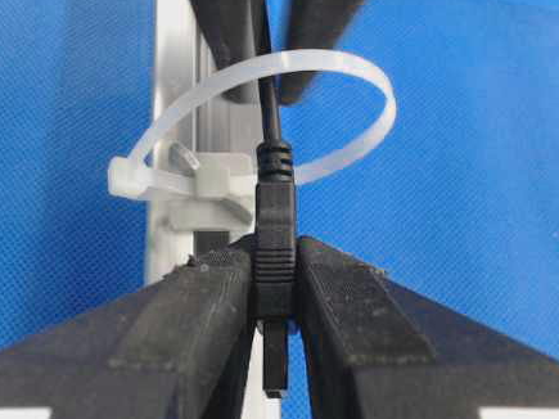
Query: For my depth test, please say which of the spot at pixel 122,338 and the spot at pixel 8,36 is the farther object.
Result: the spot at pixel 8,36
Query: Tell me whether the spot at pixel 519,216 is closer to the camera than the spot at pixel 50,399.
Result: no
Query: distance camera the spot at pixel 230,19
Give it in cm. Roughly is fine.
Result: 16cm
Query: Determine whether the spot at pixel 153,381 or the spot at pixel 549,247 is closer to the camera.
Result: the spot at pixel 153,381
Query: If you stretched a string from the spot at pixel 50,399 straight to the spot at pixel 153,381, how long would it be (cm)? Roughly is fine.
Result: 1cm
